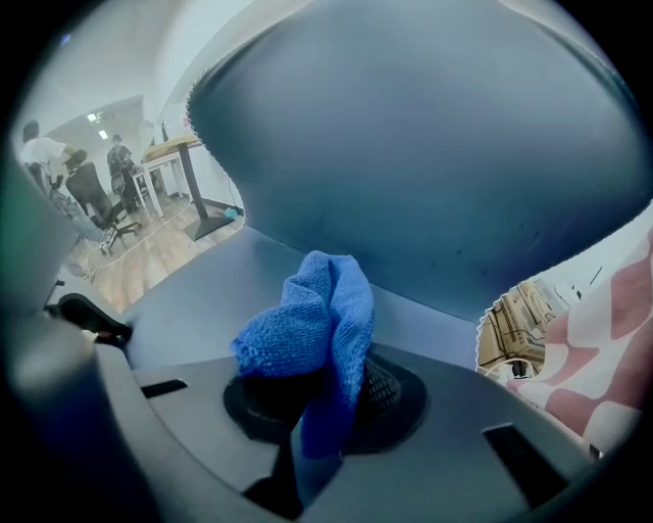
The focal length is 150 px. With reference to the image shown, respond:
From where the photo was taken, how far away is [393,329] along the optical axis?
0.418 ft

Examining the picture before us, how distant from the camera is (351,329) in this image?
0.088m

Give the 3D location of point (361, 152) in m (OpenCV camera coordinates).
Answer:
(0.025, -0.086, 0.105)

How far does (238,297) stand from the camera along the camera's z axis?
0.150 metres

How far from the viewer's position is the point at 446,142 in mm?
71

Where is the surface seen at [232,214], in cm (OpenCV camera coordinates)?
(-85.0, -42.1, 118.4)

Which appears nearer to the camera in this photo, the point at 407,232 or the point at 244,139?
the point at 407,232

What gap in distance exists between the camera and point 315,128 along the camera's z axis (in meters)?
0.109

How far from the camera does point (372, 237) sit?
0.140 m

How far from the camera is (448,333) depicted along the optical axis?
0.119m

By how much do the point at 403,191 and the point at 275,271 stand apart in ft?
0.512

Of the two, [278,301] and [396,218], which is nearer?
[396,218]

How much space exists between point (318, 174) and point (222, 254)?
0.177 meters

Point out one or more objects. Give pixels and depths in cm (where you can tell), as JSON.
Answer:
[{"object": "backrest", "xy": [439, 154], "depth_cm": 7.8}, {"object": "blue cloth", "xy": [311, 328]}]

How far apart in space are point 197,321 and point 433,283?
236 mm

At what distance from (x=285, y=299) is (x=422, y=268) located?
0.119m

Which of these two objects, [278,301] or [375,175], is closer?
[375,175]

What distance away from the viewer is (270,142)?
0.136 metres
